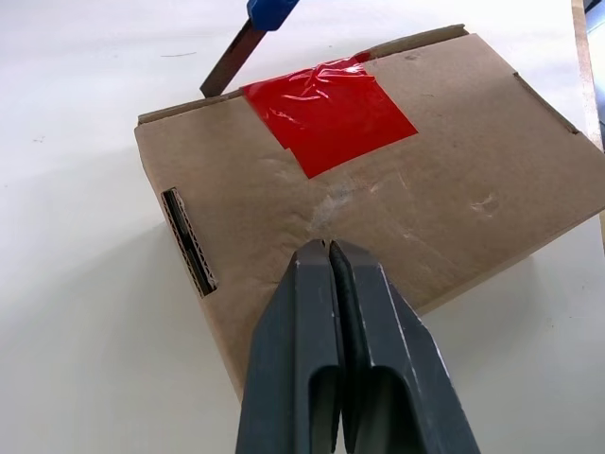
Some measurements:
<question>What's the depth of the spot at x=503, y=172 in this frame (inches)? No need to be exact.</question>
<answer>Maybe 5in.</answer>
<question>Which is nearest the camera out of the spot at x=596, y=255 and the spot at x=280, y=123?</question>
<answer>The spot at x=280, y=123 is closer.</answer>
<question>I need to know which of the spot at x=243, y=355 and the spot at x=415, y=238 is farther from the camera.</question>
<answer>I think the spot at x=415, y=238.</answer>
<question>How far is the spot at x=398, y=125 away from the spot at x=462, y=148 (inches)? No need to be exact.</question>
<answer>About 1in apart.</answer>
<question>In this picture, how far from the camera is the spot at x=462, y=148 (inches)? No need to be exact.</question>
<answer>Roughly 5in from the viewpoint.</answer>
<question>Estimate the camera's range to the spot at x=398, y=125. (Unit: inches) No need to be exact.</question>
<answer>Its depth is about 5in.</answer>
